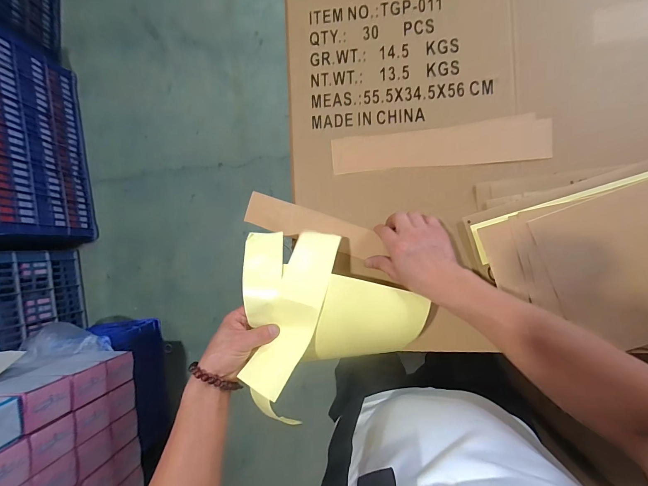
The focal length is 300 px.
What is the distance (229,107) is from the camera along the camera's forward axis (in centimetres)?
131.4

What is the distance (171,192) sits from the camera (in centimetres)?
135.4

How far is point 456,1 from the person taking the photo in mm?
449

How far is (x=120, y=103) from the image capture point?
1416mm

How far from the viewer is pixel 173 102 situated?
4.469 ft

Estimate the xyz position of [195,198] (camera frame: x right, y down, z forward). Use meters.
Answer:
(-0.589, -0.203, 1.354)

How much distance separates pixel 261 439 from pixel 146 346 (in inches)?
25.46

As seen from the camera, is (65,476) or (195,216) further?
(195,216)

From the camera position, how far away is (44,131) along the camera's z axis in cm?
128.4

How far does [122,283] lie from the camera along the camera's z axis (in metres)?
1.387

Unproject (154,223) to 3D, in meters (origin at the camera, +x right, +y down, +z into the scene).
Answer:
(-0.775, -0.090, 1.359)

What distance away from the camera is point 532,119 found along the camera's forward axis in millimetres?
432

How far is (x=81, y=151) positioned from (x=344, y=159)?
157.9 cm

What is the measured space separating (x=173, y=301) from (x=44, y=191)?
0.682 metres

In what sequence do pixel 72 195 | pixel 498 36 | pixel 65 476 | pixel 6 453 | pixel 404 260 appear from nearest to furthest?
pixel 404 260
pixel 498 36
pixel 6 453
pixel 65 476
pixel 72 195

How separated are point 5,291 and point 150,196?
62.4cm

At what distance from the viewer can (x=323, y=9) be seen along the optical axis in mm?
477

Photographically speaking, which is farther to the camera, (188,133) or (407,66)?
(188,133)

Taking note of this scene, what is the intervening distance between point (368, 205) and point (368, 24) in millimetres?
284

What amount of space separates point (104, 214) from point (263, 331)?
4.586ft

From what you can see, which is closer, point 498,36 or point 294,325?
point 294,325

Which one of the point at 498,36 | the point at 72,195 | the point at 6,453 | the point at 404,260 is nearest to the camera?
the point at 404,260

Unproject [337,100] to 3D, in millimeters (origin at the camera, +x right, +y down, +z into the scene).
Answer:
(22, -225, 470)
